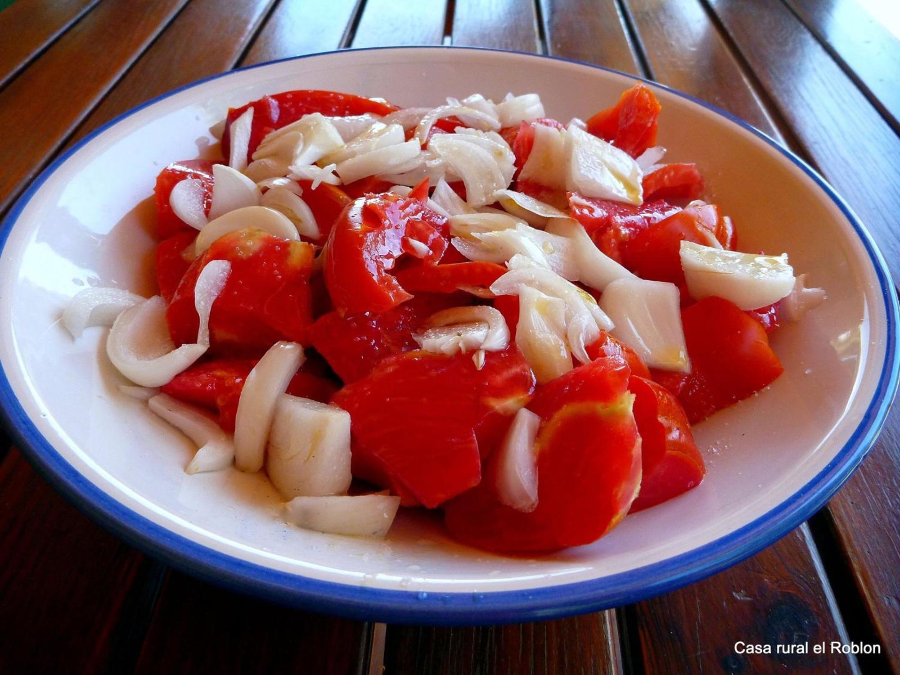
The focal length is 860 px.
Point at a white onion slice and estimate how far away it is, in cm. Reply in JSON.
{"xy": [263, 401], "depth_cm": 22.9}
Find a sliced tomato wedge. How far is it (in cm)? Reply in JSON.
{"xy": [563, 468], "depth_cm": 21.5}
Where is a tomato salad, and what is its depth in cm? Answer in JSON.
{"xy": [447, 316], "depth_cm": 24.7}
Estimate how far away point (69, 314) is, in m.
0.24
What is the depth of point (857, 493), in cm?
25.0
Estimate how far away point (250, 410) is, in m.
0.23
